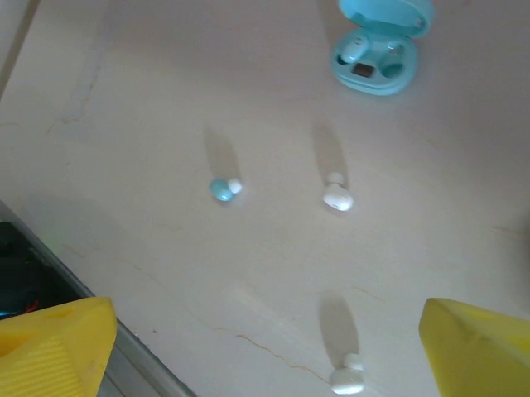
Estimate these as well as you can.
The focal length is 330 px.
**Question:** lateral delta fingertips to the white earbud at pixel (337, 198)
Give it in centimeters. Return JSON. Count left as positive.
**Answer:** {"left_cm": -4.8}

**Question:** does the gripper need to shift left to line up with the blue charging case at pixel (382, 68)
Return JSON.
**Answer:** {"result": false}

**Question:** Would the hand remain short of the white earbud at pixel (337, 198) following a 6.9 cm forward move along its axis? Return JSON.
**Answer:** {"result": true}

